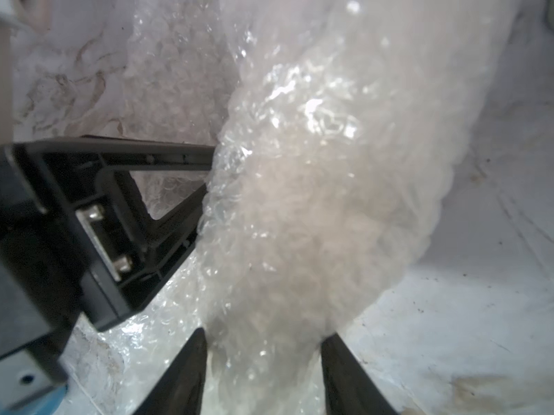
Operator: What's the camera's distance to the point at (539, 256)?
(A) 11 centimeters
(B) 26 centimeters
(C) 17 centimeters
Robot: A
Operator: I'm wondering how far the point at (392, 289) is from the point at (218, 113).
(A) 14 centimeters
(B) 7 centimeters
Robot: A
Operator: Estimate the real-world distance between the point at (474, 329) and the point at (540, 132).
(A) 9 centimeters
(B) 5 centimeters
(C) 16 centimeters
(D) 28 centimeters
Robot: A
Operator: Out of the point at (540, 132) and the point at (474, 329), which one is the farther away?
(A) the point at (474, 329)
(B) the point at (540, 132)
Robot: A
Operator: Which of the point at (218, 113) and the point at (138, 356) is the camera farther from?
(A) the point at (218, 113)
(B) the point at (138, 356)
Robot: B
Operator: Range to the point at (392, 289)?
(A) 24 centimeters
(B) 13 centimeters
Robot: B
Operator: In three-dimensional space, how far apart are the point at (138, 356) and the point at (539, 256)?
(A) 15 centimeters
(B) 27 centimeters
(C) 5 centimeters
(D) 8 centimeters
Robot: B
